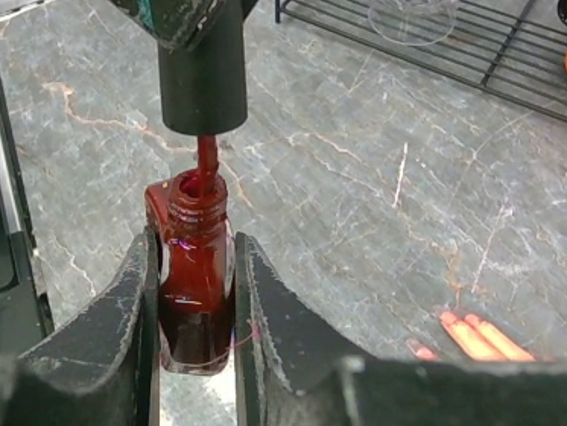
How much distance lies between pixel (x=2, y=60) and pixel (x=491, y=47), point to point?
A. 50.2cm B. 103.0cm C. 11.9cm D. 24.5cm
A
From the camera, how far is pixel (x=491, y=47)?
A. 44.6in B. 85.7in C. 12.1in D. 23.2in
D
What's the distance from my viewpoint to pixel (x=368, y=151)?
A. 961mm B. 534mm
B
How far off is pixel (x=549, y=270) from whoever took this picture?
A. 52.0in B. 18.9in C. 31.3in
B
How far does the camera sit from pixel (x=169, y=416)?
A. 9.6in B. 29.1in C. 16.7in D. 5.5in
C
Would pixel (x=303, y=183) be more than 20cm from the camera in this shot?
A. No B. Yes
B
